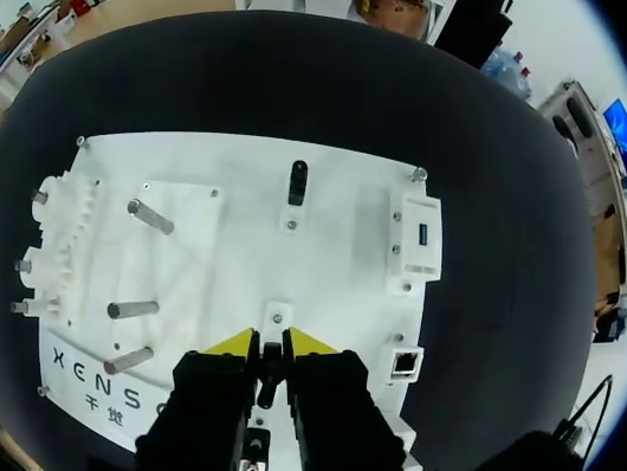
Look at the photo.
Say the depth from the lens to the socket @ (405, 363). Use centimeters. Its depth is about 12.1 centimeters.
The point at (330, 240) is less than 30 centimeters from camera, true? Yes
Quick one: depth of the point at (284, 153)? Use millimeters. Close to 158 millimeters.
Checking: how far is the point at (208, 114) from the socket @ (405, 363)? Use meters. It comes to 0.218 meters.
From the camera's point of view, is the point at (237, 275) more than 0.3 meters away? No
